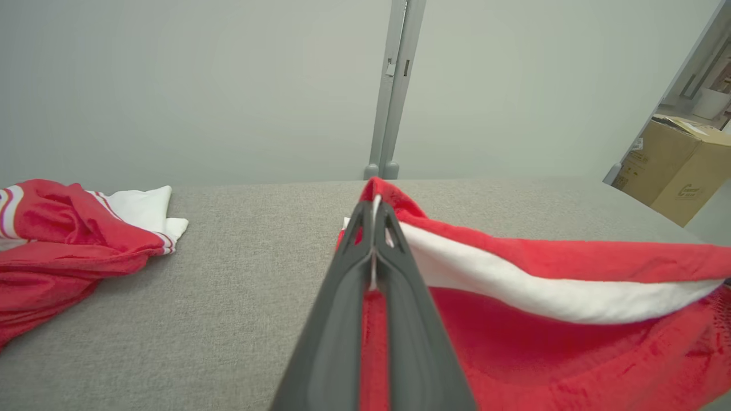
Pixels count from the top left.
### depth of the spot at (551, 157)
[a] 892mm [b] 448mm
a

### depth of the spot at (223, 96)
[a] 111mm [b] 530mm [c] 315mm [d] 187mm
b

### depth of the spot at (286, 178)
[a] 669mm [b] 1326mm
a

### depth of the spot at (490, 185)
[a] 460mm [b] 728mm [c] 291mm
a

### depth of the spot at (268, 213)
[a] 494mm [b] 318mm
b

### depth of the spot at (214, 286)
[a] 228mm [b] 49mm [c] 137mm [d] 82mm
a

